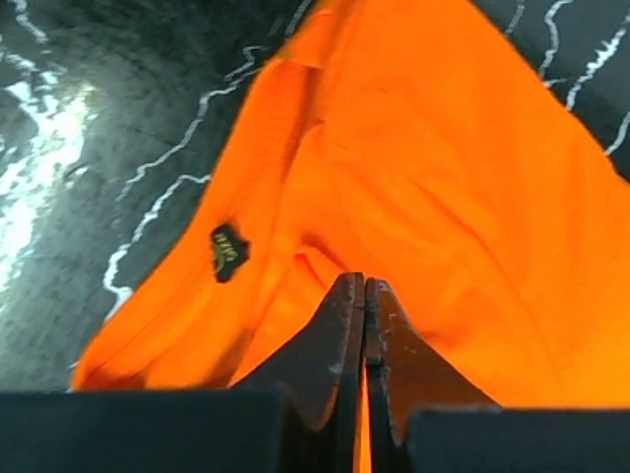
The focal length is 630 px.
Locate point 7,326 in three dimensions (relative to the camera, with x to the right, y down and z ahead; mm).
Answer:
(-111, 32, 240)

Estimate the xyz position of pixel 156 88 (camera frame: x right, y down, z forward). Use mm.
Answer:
(-55, -52, 224)

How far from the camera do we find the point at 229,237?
23.3 cm

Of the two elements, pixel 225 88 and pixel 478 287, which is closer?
pixel 225 88

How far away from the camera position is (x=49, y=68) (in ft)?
0.718

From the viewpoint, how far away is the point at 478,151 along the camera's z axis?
9.15 inches

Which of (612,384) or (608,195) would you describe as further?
(612,384)

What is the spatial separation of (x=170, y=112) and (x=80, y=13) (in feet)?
0.141

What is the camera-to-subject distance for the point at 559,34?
232 mm

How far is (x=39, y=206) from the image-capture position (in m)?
0.230

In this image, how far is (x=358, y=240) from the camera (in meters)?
0.231

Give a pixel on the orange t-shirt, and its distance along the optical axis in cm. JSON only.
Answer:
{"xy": [502, 191], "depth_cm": 23.9}

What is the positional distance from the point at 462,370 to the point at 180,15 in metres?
0.171

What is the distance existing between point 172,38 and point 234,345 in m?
0.111

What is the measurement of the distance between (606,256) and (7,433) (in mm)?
257

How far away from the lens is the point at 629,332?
0.264 meters

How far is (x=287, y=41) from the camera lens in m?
0.221

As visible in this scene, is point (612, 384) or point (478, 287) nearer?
point (478, 287)
